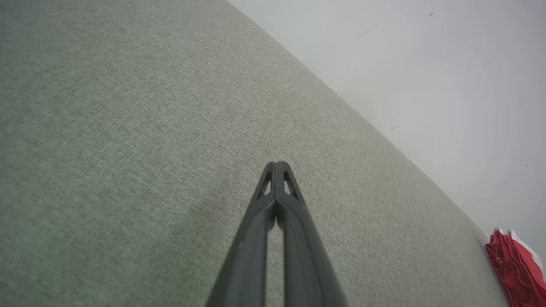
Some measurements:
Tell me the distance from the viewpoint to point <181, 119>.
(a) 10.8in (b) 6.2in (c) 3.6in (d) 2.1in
(b)
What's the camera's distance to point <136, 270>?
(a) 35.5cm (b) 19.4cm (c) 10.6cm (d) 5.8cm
(c)
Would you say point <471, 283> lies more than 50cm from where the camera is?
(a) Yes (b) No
(b)
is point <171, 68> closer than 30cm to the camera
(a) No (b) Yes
(b)
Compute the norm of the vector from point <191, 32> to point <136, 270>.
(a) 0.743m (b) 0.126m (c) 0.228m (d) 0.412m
(c)
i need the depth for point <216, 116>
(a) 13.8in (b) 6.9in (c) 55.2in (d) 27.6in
(b)
